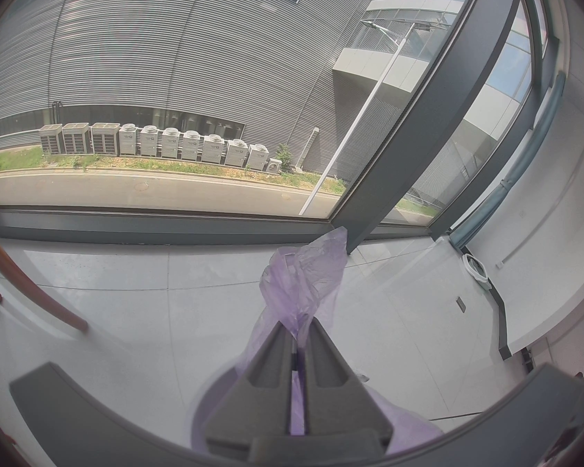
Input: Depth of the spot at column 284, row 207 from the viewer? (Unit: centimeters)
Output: 65 centimeters.
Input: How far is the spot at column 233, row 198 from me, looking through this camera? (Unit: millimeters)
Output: 542 millimeters, roughly.
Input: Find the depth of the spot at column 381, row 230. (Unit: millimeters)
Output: I'd say 973 millimeters.
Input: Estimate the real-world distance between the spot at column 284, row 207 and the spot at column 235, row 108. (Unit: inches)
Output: That's roughly 15 inches.
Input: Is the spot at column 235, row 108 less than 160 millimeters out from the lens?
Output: no
